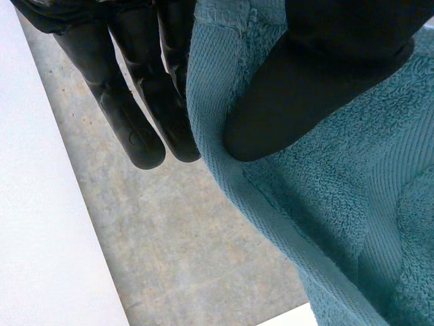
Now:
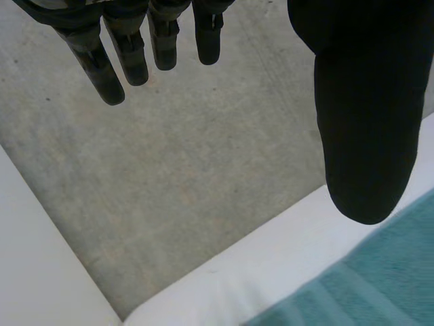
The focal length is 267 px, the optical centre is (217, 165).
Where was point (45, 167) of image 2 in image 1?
[109, 205]
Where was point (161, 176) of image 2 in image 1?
[213, 230]
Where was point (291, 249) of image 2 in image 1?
out of view
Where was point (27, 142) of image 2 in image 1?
[98, 180]
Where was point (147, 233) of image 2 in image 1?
[190, 286]
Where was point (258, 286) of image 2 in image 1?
out of view
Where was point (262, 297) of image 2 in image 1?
out of view
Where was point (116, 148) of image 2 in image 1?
[175, 197]
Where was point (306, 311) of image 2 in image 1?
out of view
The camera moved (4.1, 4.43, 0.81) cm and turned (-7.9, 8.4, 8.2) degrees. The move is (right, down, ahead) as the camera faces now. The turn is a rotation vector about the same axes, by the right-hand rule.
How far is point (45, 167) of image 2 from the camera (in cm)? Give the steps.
Match in image 1: (109, 205)
Lens distortion: small
Without the rotation = (109, 205) rotated by (7.9, -8.4, -8.2) degrees = (67, 188)
Parallax in x = 67 - 45 = 22 px
Pixels from centre = 67 - 217 = -150 px
Depth = (focal length * move right - pixels from centre * move ahead) / parallax = (267 * 4.1 - (-150) * 0.81) / 22 = (1094.7 - (-121.5)) / 22 = 1216.2 / 22 = 55.3 cm
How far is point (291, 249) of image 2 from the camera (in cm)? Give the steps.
Match in image 1: out of view, so can't triangulate
Estimated depth ≈ 46.0 cm
